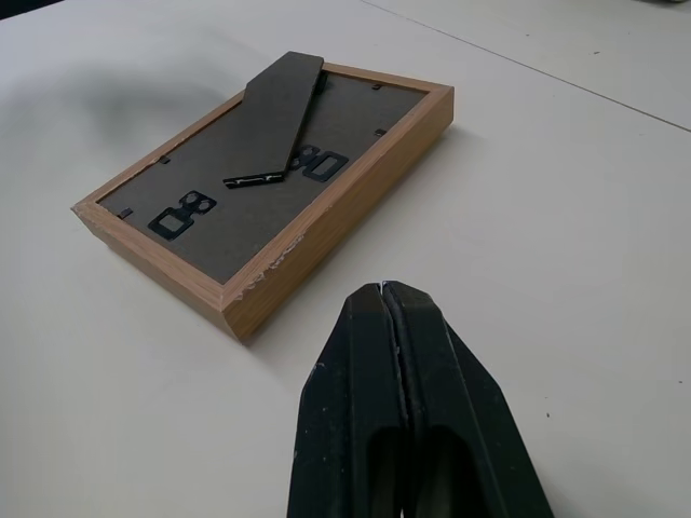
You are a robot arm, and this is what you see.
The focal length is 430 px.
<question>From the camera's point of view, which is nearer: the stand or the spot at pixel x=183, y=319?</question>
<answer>the spot at pixel x=183, y=319</answer>
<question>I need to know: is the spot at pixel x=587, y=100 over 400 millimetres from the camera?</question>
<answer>no</answer>
